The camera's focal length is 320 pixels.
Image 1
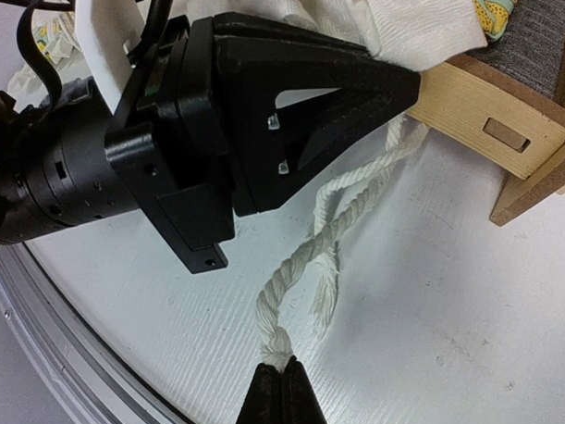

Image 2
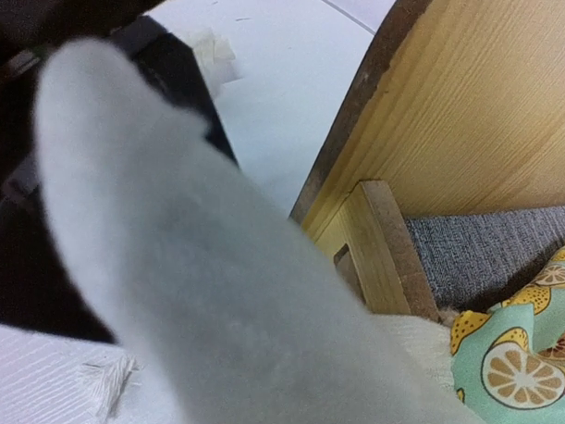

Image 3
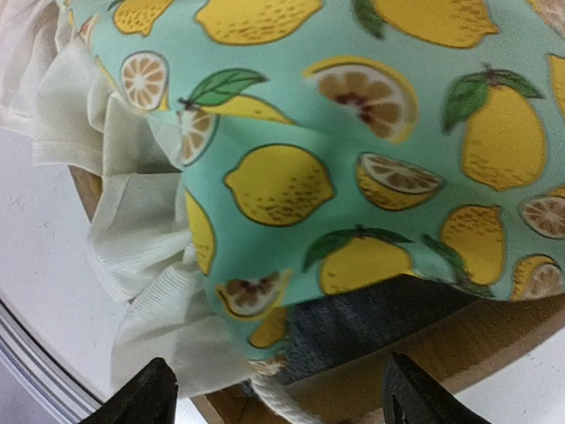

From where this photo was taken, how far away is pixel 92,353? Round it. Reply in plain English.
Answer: Looking through the camera, pixel 92,353 is about 25 centimetres away.
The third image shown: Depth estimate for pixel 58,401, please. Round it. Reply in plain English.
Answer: Measured from the camera, pixel 58,401 is 26 centimetres away.
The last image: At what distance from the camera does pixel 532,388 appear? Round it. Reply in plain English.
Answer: Pixel 532,388 sits 19 centimetres from the camera.
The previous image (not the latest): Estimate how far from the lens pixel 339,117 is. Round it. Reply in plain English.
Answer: The photo places pixel 339,117 at a depth of 8 centimetres.
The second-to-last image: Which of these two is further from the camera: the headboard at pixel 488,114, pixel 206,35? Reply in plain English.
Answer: Between the headboard at pixel 488,114 and pixel 206,35, the greater distance from the camera belongs to pixel 206,35.
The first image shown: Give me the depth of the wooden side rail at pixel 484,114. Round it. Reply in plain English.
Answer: The camera depth at the wooden side rail at pixel 484,114 is 11 centimetres.
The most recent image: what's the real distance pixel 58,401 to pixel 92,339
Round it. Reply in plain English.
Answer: The 3D distance between pixel 58,401 and pixel 92,339 comes to 13 centimetres.
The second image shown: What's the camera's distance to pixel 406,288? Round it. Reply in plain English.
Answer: The camera is separated from pixel 406,288 by 8 centimetres.
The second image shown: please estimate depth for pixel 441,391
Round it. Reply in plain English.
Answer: Relative to the camera, pixel 441,391 sits at a depth of 5 centimetres.
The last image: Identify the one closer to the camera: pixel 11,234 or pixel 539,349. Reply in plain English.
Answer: Between pixel 11,234 and pixel 539,349, the lens is nearest to pixel 539,349.
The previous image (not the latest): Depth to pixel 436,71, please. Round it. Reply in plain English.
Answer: Looking through the camera, pixel 436,71 is about 6 centimetres away.
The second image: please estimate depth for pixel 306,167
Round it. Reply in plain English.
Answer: The estimated depth of pixel 306,167 from the camera is 23 centimetres.
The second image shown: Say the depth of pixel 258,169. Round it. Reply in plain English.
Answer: The distance between the camera and pixel 258,169 comes out to 21 centimetres.
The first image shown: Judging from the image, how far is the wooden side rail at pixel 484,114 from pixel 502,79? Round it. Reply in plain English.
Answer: distance from the wooden side rail at pixel 484,114 to pixel 502,79 is roughly 2 centimetres
